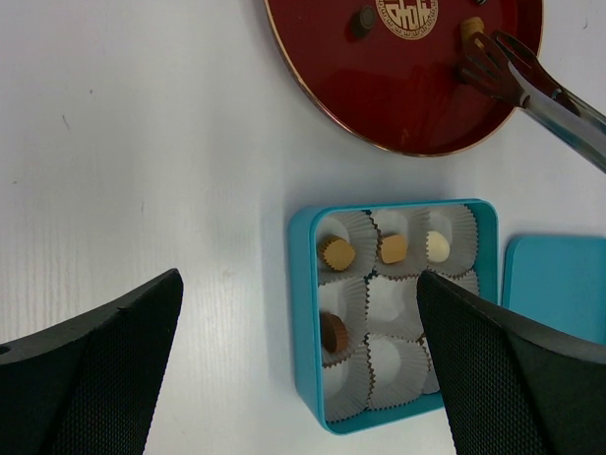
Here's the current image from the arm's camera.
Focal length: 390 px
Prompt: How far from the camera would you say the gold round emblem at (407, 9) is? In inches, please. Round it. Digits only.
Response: 14

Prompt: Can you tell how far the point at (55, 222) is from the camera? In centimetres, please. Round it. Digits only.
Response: 28

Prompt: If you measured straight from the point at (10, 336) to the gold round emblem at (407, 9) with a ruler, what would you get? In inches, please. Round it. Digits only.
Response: 17

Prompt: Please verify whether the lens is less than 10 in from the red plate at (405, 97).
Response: no

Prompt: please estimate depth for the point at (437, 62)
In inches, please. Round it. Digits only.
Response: 15

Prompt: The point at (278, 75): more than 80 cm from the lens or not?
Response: no

